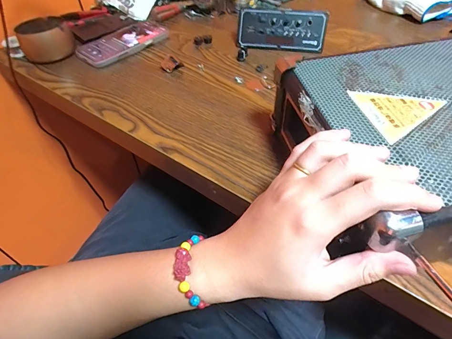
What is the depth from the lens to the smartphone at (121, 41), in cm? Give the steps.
Opposite edges: (82, 60), (164, 26)
Real span across the view ≈ 15.7 cm
Span in the image = √((164 - 82)² + (60 - 26)²) = 89 px
Focal length ≈ 300 px
Distance = focal length × real span / span in the image = 300 × 15.7 / 89 = 52.9 cm
